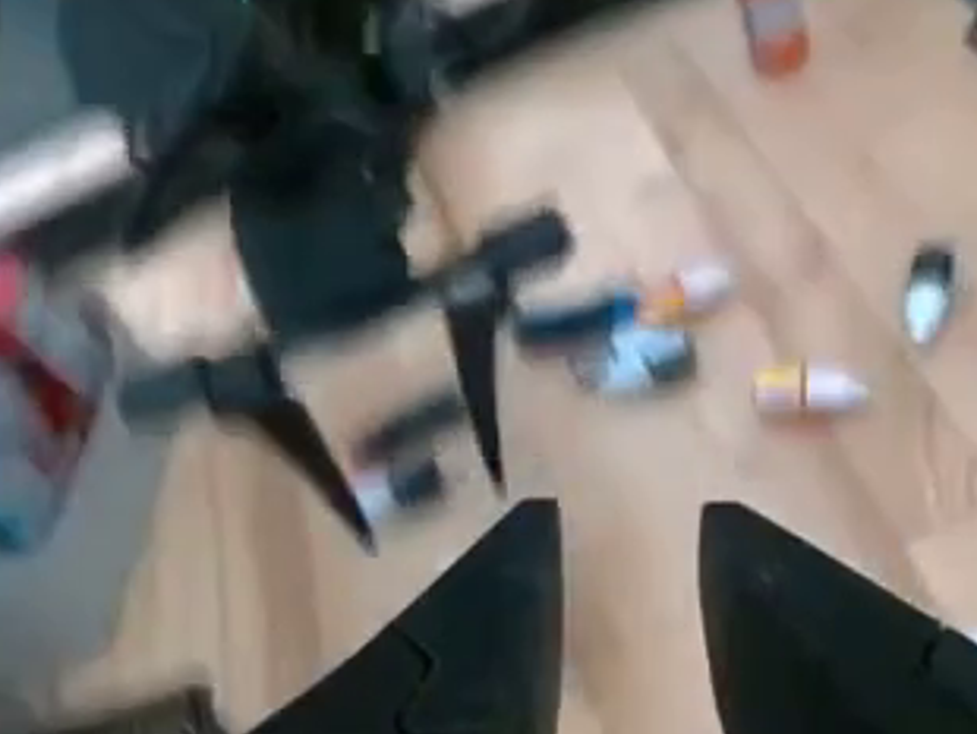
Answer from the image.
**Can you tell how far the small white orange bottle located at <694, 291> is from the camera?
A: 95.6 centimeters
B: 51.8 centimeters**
B: 51.8 centimeters

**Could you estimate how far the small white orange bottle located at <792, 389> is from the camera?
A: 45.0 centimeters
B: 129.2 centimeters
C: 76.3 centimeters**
A: 45.0 centimeters

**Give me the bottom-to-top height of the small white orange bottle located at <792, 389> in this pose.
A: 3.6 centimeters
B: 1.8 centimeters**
B: 1.8 centimeters

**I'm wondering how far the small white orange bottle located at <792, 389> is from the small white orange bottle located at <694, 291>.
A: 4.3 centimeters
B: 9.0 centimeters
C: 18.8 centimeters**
B: 9.0 centimeters

